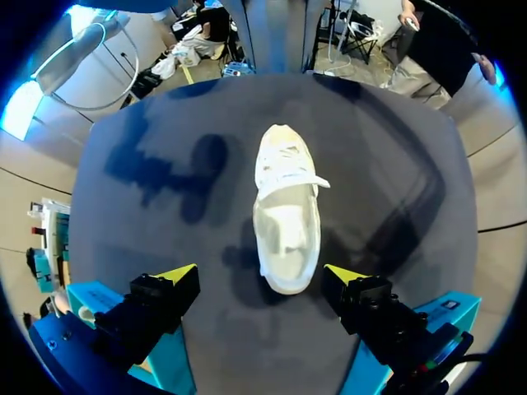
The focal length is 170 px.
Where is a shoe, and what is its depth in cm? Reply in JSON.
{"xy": [288, 183], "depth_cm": 16.3}
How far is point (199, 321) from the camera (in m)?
0.29
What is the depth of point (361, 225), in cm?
30.2
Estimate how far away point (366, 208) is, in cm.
30.8
